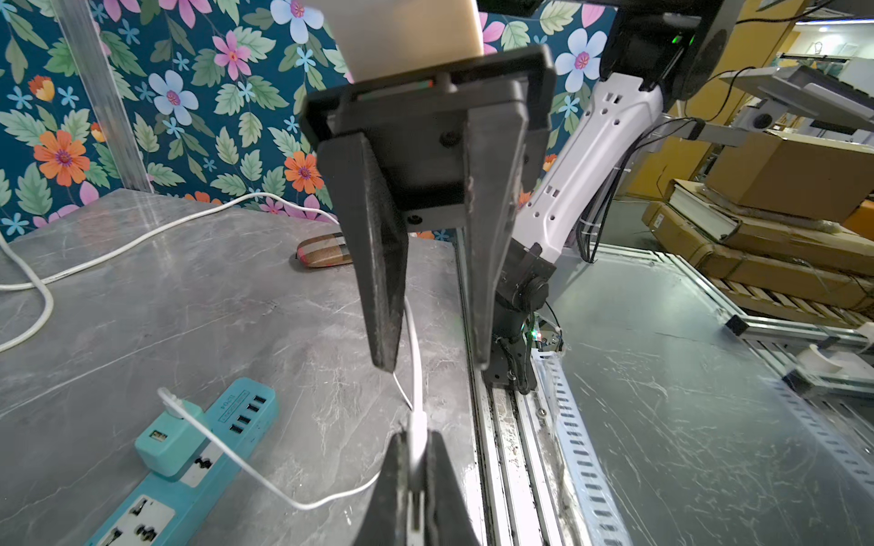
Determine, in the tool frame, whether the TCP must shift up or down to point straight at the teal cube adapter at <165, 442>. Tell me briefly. It's down in the gripper's frame.
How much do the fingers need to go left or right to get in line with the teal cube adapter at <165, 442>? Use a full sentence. Centering the tool tip on the teal cube adapter at <165, 442> calls for a sideways translation of 195mm left.
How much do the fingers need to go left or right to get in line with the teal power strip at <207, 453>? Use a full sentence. Centering the tool tip on the teal power strip at <207, 453> calls for a sideways translation of 190mm left.
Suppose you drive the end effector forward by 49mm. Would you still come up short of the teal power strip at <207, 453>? Yes
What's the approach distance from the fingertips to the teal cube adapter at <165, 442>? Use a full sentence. Only counting the approach direction, the teal cube adapter at <165, 442> is forward of the fingertip plane by 91mm.
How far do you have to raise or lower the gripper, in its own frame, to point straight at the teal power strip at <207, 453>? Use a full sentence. The TCP, moving up or down in the tool frame to center on the teal power strip at <207, 453>, needs to go 166mm down.
